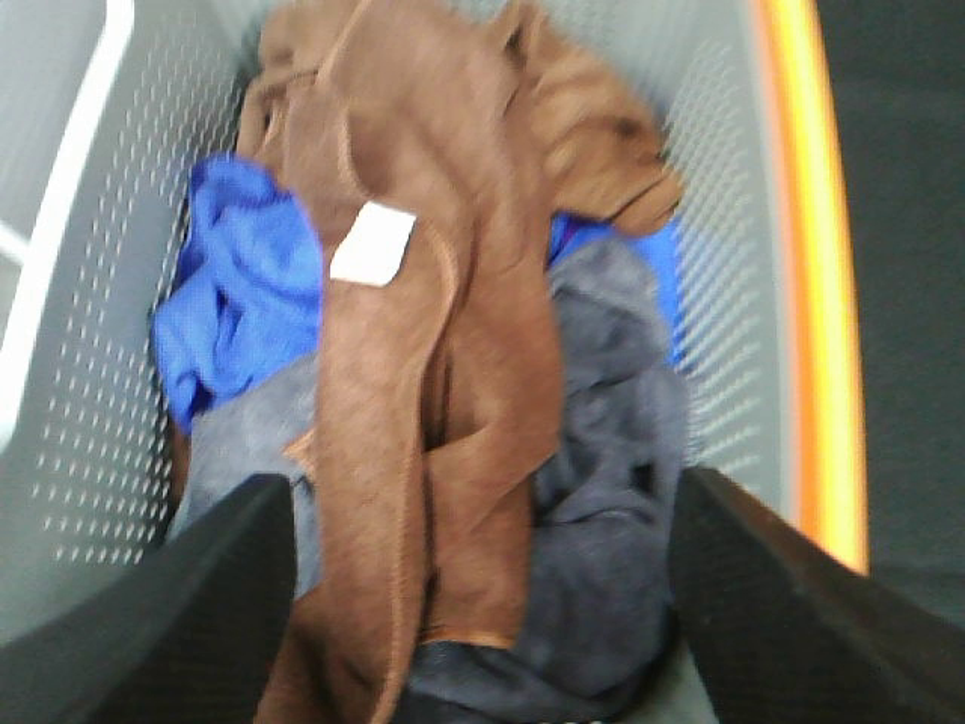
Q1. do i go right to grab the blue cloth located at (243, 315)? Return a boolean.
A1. false

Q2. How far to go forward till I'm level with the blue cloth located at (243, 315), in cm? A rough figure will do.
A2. The forward distance from the fingertips along the approach axis to the blue cloth located at (243, 315) is 22 centimeters.

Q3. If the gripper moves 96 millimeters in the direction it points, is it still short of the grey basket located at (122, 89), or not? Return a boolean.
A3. true

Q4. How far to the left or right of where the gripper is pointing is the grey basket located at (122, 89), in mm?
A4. The horizontal offset in the image from the tool tip to the grey basket located at (122, 89) is 143 millimeters left.

